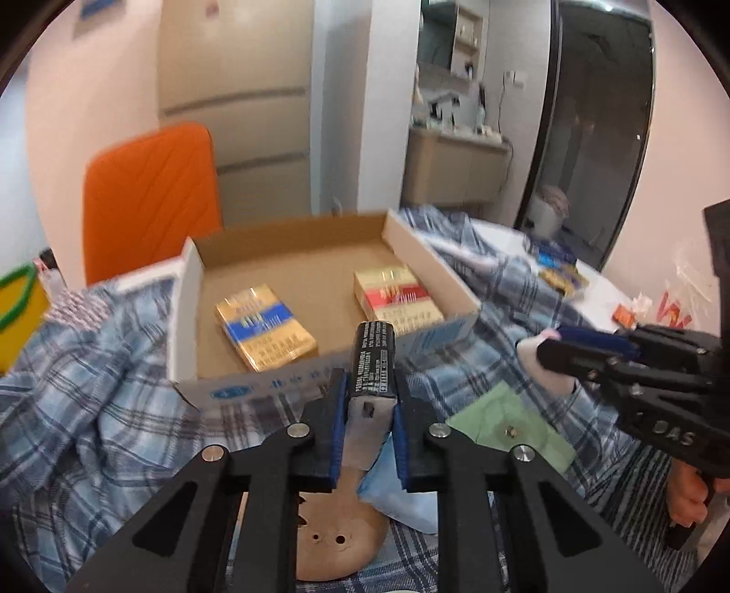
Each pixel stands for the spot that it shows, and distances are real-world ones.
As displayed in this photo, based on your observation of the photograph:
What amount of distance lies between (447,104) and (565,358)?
6.299ft

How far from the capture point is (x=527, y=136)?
4.562 feet

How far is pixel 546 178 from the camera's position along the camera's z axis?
2331 millimetres

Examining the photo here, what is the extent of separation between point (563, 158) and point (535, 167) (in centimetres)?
147.4

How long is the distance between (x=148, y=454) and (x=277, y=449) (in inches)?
6.19

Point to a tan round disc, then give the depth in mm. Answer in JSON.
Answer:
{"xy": [338, 543], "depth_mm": 105}

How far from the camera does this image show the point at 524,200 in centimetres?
164.1

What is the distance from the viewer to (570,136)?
2.019 meters

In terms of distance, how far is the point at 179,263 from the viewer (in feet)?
1.024

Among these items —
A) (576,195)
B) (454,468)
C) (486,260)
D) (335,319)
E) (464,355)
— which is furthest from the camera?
(576,195)

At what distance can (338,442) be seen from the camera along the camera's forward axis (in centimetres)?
7.8

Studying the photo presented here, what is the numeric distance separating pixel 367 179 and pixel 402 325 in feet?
3.616

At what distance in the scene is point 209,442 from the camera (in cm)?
15.3

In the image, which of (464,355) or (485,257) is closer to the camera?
(464,355)

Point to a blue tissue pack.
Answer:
(396, 493)

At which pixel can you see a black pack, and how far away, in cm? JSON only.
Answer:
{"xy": [373, 361], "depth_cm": 11.7}

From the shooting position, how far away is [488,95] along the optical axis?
1.470 m

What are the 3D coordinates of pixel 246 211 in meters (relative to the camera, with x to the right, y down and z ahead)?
(-0.422, -0.335, 0.907)

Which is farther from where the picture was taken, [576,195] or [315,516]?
[576,195]

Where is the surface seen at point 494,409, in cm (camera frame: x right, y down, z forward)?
(10.0, 8.0, 18.7)
